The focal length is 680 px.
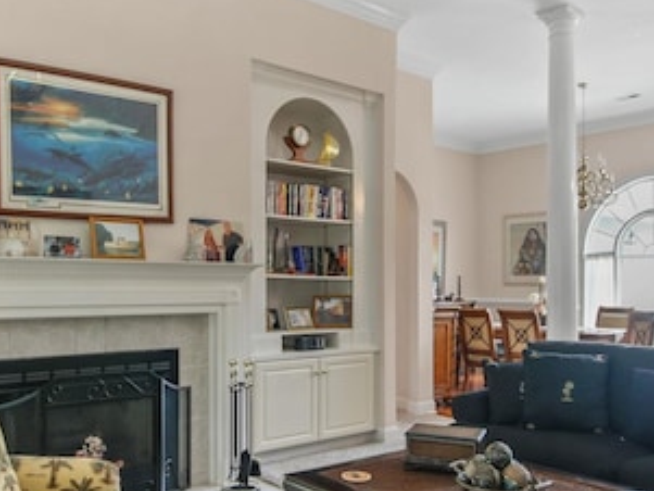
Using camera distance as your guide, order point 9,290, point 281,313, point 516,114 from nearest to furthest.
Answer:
point 9,290, point 281,313, point 516,114

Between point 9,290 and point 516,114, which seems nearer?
point 9,290

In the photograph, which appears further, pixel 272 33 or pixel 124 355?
pixel 272 33

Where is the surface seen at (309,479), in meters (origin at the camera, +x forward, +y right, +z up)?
(2.49, -0.06, -0.88)

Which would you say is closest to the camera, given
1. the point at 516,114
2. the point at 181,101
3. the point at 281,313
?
the point at 181,101

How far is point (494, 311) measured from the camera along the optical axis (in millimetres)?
8640

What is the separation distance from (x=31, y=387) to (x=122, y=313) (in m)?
0.58

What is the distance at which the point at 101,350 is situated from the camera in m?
3.79

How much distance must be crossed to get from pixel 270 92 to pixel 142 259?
155 centimetres

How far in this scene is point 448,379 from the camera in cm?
736

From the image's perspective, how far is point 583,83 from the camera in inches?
270

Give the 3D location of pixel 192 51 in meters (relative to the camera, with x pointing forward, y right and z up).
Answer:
(4.27, -0.79, 1.15)

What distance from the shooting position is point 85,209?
3.78 m

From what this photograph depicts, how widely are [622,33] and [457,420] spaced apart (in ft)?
11.8

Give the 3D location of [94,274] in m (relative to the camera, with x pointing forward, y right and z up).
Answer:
(3.68, -1.21, -0.17)

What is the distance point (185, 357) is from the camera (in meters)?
4.11

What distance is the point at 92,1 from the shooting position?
392cm

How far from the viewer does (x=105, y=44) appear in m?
3.95

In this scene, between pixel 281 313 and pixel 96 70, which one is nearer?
pixel 96 70

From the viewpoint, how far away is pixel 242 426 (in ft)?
13.7

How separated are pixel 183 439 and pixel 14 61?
2.23m

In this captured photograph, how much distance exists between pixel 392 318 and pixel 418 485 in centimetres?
279

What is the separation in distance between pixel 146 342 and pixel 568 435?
238 cm
